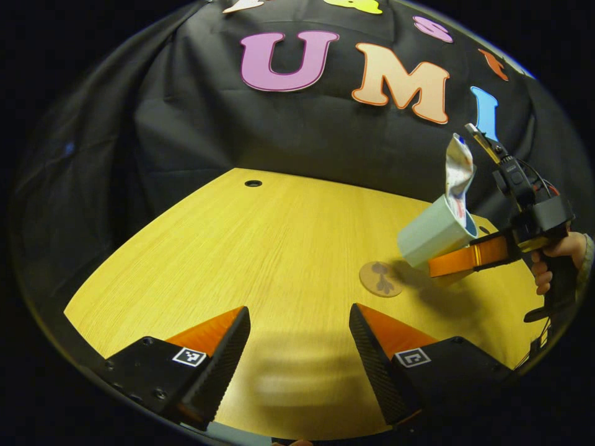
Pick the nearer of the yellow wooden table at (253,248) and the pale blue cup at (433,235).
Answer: the pale blue cup
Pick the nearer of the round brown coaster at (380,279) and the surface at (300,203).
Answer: the round brown coaster at (380,279)
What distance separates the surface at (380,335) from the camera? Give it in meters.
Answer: 0.093 m
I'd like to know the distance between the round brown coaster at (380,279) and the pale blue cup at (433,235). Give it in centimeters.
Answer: 12.8 cm
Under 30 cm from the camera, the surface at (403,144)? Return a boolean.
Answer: false
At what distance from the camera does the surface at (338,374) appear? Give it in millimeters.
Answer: 154 mm
